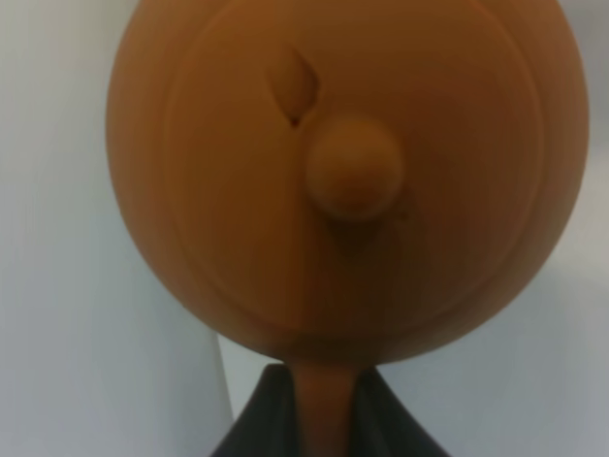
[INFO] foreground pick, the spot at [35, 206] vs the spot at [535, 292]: spot at [535, 292]
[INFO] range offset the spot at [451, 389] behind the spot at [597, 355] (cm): 3
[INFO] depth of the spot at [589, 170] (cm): 16
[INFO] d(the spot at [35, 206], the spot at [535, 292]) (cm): 18
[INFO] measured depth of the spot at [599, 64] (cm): 15
